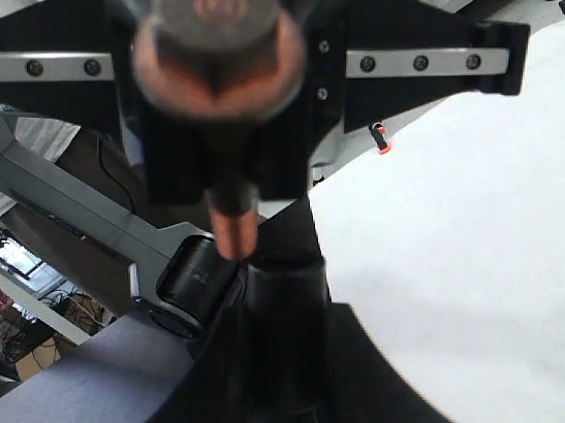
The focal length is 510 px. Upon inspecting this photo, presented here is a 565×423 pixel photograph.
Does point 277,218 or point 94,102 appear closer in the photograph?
point 94,102

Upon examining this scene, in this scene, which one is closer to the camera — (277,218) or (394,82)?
(394,82)

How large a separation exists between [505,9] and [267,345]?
2.481 metres

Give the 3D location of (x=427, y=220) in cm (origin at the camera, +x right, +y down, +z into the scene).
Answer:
(16.2, 1.0, 57.2)

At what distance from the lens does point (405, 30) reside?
0.156 metres

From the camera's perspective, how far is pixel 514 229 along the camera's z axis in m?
0.486

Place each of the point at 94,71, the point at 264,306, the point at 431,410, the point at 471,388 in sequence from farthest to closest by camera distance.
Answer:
the point at 471,388 → the point at 94,71 → the point at 264,306 → the point at 431,410

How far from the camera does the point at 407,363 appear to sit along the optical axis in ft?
1.523

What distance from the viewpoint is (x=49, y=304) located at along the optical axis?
9.414ft

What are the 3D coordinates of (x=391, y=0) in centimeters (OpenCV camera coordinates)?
(3.3, -6.4, 15.3)

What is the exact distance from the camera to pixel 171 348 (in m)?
0.738

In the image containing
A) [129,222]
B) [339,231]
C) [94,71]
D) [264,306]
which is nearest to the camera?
[264,306]

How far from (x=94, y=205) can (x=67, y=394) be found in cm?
52.7

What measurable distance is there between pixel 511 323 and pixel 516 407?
71 millimetres

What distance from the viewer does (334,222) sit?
2.252 ft

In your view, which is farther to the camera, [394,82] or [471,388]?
[471,388]

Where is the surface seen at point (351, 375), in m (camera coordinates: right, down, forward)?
(0.012, 0.028, 0.089)

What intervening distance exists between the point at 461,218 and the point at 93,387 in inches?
24.36

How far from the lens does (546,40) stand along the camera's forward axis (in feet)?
2.114

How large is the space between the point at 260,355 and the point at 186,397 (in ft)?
0.084

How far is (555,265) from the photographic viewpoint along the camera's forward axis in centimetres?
43.4

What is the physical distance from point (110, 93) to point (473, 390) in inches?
14.64

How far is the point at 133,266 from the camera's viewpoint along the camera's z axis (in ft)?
1.560
